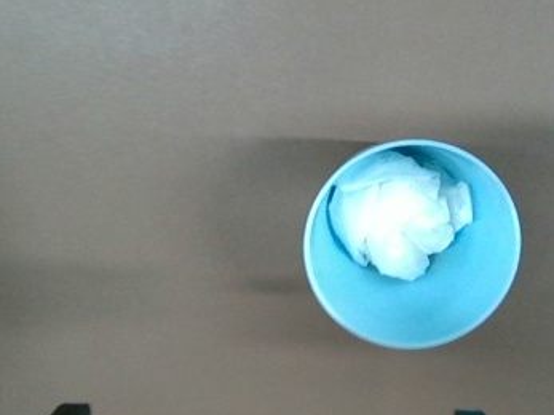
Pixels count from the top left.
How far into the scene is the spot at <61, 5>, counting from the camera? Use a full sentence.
The camera sees the spot at <61, 5> at a depth of 288 mm.

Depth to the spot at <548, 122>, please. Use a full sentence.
The camera is separated from the spot at <548, 122> by 285 mm.

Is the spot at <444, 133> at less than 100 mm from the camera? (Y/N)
N

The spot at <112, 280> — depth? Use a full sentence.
From where the picture was taken, the spot at <112, 280> is about 316 mm away.

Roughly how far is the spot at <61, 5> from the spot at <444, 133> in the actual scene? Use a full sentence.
distance from the spot at <61, 5> to the spot at <444, 133> is roughly 187 mm

